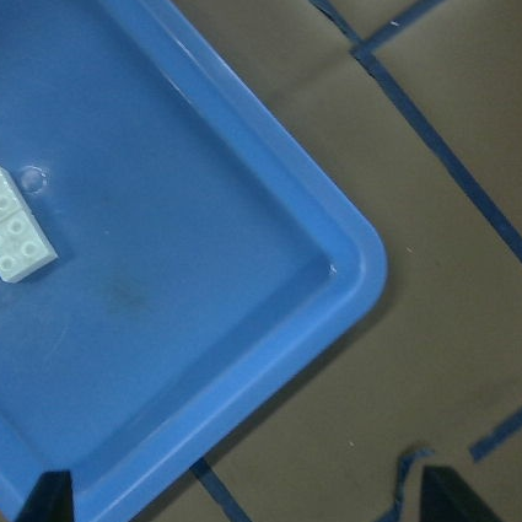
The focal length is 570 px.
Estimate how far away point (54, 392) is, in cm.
37.6
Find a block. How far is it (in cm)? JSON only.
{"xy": [17, 247], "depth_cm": 36.7}
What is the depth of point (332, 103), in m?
0.371
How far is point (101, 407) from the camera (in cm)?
37.6
